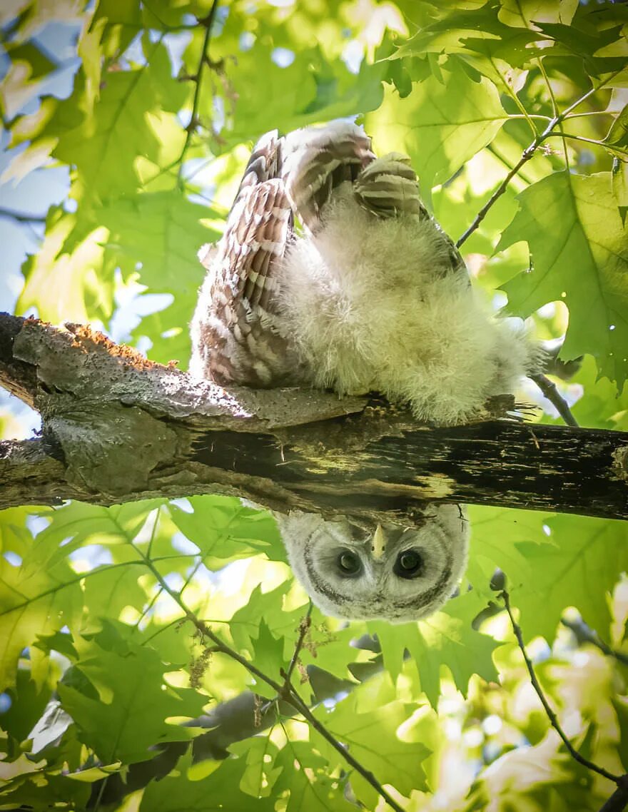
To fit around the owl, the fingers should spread 17.9 cm.
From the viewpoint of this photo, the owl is 53.5 cm away.
